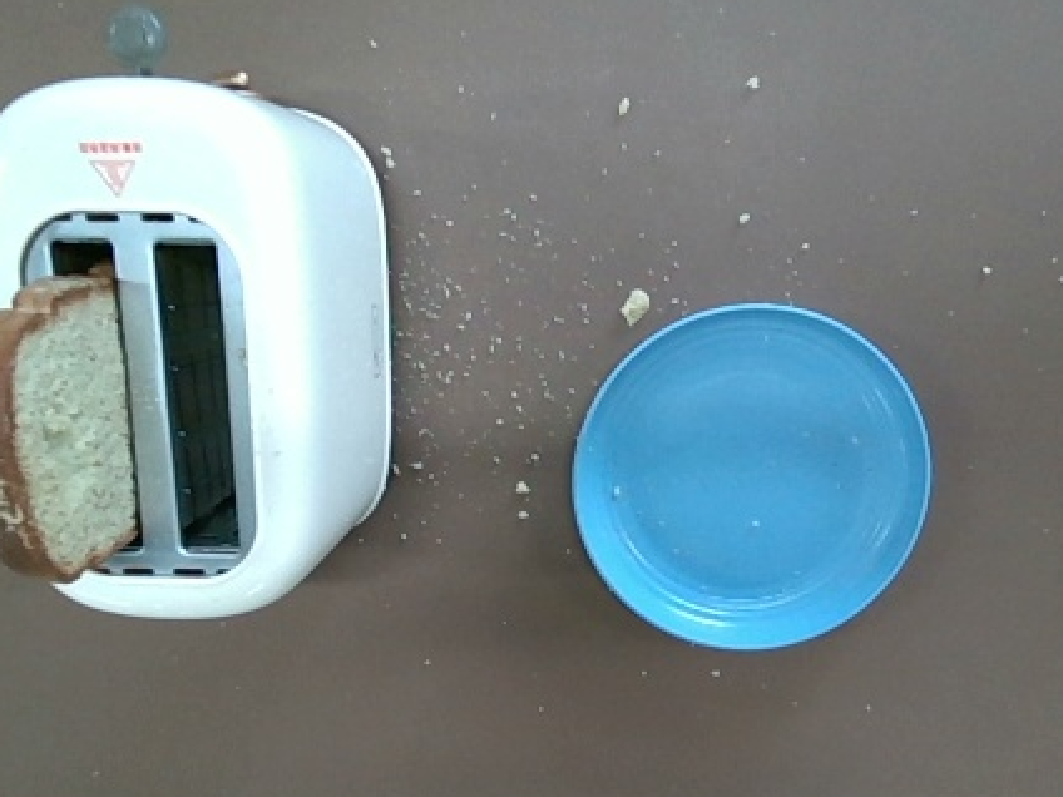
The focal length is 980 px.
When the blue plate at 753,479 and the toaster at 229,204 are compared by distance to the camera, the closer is the toaster.
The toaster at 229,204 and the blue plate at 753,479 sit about 31 cm from each other.
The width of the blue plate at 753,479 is 20 cm.
